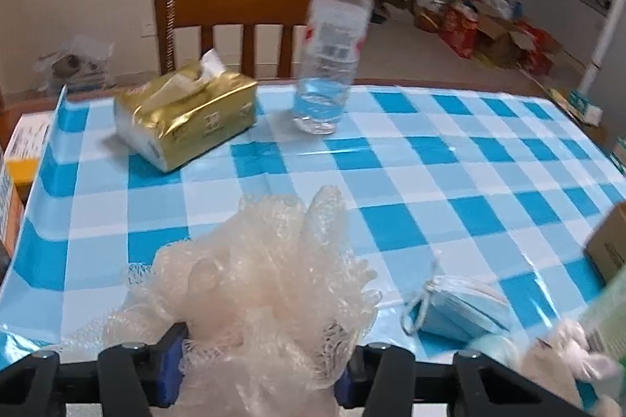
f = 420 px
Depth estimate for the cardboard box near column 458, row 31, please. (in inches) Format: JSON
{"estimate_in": 104.1}

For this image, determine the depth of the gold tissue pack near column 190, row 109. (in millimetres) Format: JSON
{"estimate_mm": 395}

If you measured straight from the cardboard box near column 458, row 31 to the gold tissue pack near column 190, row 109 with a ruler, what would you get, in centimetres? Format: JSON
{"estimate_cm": 307.7}

